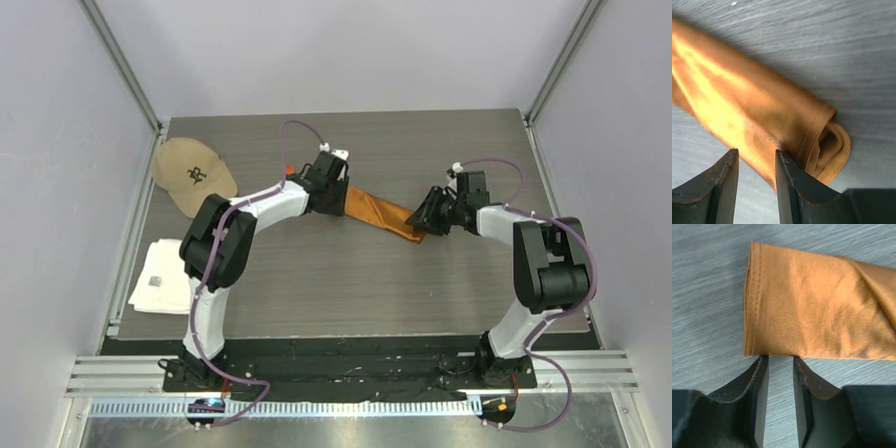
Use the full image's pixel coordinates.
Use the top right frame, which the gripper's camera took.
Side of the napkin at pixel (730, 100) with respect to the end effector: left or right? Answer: Left.
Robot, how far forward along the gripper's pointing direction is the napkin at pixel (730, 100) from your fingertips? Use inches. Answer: About 1.4 in.
